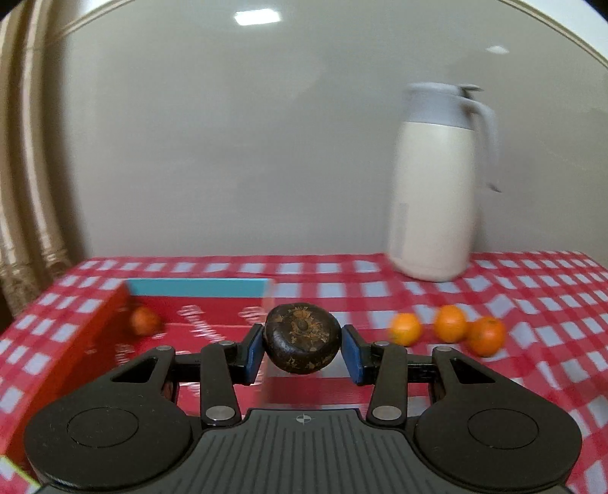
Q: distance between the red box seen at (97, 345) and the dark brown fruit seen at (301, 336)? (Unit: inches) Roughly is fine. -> 8 in
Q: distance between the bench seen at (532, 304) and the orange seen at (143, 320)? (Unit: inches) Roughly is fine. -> 19 in
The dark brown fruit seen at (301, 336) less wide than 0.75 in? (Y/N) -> N
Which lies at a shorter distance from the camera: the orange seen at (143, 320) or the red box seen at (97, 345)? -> the red box
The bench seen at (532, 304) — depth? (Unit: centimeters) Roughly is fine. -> 29 cm
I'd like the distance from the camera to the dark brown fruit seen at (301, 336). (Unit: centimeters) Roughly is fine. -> 13 cm
